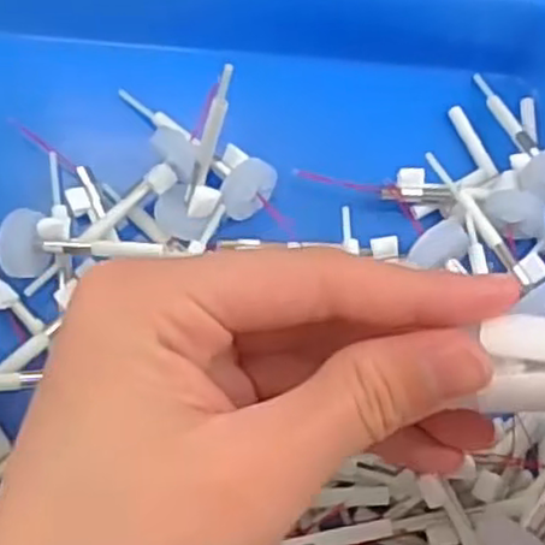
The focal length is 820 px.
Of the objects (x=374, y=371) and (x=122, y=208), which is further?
(x=122, y=208)

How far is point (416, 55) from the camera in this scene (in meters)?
0.303

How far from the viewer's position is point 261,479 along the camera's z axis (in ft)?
0.504

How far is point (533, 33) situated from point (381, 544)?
7.10 inches

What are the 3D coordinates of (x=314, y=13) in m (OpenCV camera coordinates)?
(0.016, -0.095, 0.300)

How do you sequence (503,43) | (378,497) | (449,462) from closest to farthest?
(449,462)
(378,497)
(503,43)

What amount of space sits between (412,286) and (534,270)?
0.364ft

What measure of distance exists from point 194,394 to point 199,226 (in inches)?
4.39

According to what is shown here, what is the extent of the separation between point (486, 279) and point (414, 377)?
0.025 m

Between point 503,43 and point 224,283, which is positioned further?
point 503,43

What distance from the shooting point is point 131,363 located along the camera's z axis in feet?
0.504

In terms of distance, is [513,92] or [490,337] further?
[513,92]

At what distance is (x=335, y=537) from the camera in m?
0.232

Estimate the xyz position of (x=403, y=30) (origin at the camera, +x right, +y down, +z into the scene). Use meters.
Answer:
(0.049, -0.089, 0.299)

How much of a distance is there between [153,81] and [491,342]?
0.195 m

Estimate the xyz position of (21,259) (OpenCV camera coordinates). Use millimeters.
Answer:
(-75, -4, 255)

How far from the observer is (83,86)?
1.040ft

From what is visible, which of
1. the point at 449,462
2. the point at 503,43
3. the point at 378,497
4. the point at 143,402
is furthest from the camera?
the point at 503,43

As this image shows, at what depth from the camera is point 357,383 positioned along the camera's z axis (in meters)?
0.164

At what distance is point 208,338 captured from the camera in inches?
6.38

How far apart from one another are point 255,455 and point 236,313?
0.027 meters

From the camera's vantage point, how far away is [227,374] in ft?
0.621

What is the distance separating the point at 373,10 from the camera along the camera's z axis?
11.68 inches
